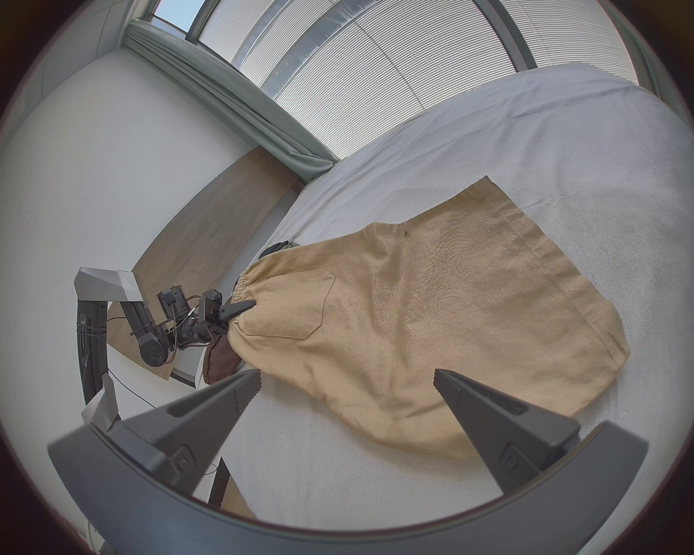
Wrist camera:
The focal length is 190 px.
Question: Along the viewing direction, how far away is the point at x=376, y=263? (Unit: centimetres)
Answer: I'd estimate 24.2 centimeters.

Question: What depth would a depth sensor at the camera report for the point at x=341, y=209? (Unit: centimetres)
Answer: About 51.1 centimeters.

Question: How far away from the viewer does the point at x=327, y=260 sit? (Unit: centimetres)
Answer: Estimated at 28.2 centimeters.

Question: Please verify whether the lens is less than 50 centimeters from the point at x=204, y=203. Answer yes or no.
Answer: no

